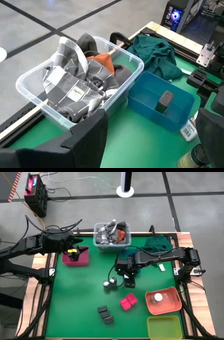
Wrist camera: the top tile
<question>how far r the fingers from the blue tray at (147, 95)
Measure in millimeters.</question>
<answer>449</answer>
